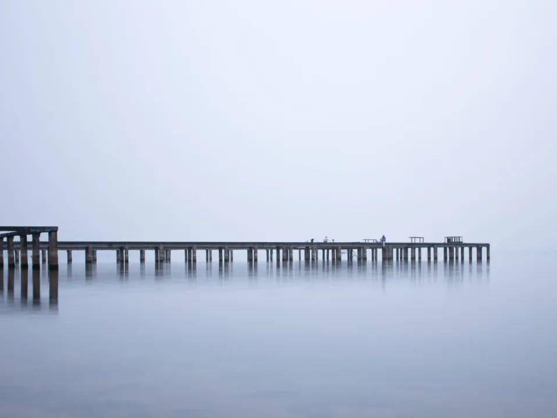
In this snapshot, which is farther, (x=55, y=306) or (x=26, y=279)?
(x=26, y=279)

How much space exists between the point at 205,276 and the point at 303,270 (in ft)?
42.4

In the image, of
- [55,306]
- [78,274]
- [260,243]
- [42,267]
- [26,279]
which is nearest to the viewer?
[55,306]

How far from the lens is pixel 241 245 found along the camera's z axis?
2737 inches

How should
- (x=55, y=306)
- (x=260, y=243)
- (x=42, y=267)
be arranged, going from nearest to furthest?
(x=55, y=306), (x=42, y=267), (x=260, y=243)

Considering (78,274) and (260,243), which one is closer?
(78,274)

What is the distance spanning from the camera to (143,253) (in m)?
68.4

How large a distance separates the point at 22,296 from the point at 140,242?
124 feet

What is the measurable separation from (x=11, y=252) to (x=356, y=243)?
39.9m

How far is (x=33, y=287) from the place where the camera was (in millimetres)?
32125

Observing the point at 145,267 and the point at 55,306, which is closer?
the point at 55,306

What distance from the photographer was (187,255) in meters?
76.4

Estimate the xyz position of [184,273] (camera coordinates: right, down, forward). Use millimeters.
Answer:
(-7784, 5342, 50007)

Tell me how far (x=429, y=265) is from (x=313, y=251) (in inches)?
589

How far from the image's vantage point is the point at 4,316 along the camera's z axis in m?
20.2

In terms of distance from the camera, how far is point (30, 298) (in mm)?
25989

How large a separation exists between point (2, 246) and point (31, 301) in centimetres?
3221

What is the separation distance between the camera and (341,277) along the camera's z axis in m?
44.4

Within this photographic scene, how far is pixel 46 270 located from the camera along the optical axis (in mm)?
53317

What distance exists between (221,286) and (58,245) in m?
31.5

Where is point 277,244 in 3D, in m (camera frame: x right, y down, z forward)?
(-0.10, 4.25, 72.13)

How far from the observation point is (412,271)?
5366cm

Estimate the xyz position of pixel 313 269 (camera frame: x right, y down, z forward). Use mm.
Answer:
(3403, 5821, 58641)
